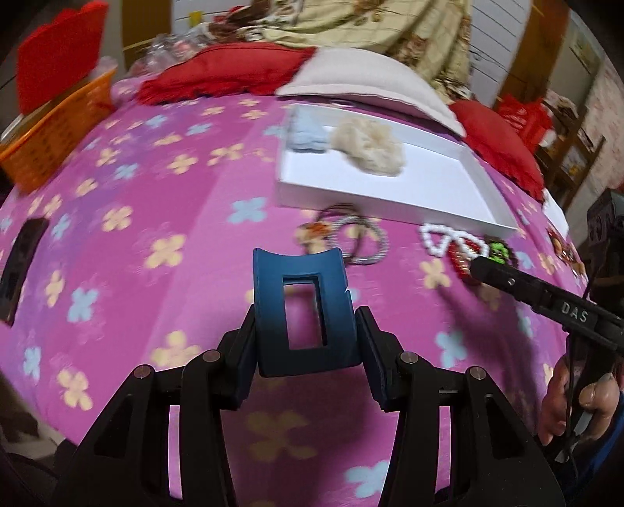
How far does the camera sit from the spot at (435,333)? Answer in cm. The spot at (435,333) sits about 18.3 cm away.
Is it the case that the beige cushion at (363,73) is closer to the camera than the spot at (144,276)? No
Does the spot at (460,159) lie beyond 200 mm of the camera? Yes
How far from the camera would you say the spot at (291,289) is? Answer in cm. Roughly 18.9 cm from the viewpoint.
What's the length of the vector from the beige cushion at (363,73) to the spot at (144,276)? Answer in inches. ~20.1 in
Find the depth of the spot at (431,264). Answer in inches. 8.9 in.
